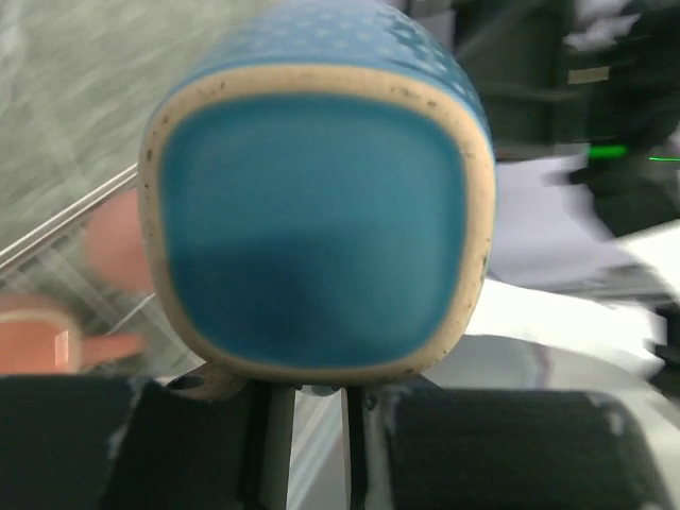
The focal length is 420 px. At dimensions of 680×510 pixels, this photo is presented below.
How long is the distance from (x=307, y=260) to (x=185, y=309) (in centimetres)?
2.3

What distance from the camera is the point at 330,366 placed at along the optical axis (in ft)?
0.240

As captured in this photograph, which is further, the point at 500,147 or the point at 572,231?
the point at 572,231

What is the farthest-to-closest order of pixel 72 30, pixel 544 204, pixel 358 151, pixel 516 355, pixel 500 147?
pixel 516 355, pixel 544 204, pixel 72 30, pixel 500 147, pixel 358 151

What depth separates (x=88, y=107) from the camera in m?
0.391

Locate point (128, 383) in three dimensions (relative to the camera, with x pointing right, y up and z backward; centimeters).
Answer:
(-1.7, -1.0, -3.4)

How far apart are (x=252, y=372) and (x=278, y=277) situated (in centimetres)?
2.0

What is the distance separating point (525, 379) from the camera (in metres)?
0.917

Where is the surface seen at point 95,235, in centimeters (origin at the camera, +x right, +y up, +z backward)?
(-18.3, 1.7, -31.0)

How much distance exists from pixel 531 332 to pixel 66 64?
545 millimetres

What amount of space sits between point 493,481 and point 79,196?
0.431 metres

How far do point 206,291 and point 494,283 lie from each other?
1.566ft

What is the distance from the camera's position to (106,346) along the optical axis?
0.262 meters

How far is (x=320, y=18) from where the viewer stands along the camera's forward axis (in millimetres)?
74

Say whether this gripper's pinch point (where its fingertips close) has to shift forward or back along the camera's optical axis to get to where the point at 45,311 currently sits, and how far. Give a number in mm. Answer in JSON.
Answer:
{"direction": "forward", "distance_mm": 78}

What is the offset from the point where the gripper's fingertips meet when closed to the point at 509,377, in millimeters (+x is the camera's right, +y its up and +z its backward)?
(365, -234, -719)

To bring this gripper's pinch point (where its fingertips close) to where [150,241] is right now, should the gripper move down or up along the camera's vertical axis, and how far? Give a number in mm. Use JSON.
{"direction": "up", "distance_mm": 20}

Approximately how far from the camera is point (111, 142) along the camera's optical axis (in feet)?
1.312

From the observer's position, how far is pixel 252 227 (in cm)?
6.5

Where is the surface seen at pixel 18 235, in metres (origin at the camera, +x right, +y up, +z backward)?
(-0.264, 0.018, -0.340)

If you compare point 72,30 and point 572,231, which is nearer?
point 72,30

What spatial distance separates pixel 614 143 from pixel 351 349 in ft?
0.880

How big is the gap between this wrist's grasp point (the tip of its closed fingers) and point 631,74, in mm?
216

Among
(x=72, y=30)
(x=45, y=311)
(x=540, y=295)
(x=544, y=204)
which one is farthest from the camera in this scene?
(x=544, y=204)

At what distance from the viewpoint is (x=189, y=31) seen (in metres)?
0.478

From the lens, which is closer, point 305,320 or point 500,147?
point 305,320

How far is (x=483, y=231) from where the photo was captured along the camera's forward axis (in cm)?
6.6
